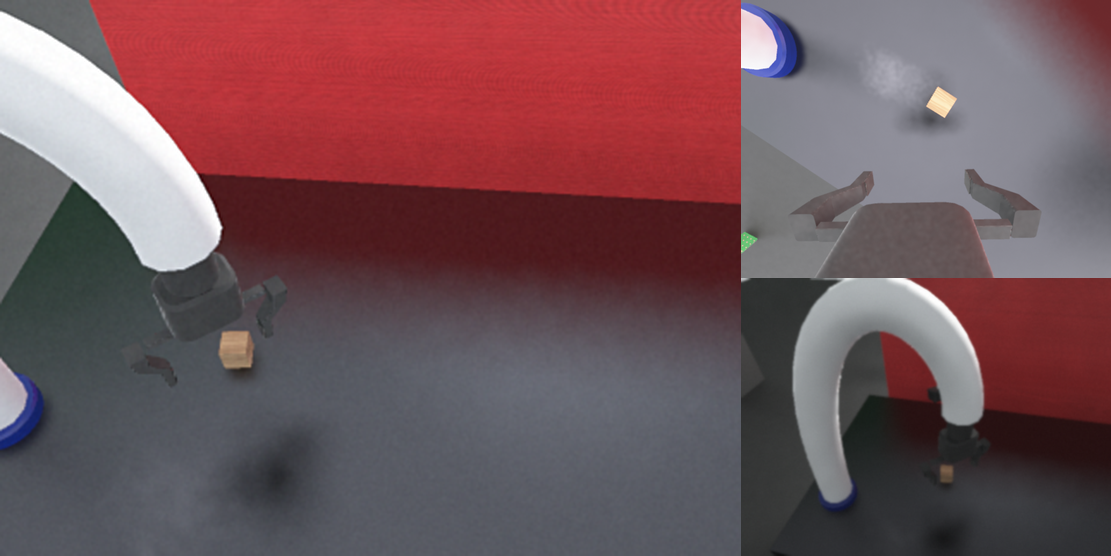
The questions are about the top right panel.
Looking through the camera, the surface at <778, 126> is about 268 millimeters away.
Of the block @ <941, 102> and the surface at <779, 240>, the one in front from the camera's view is the block @ <941, 102>.
The distance of the block @ <941, 102> from the surface at <959, 65> is about 65 millimeters.
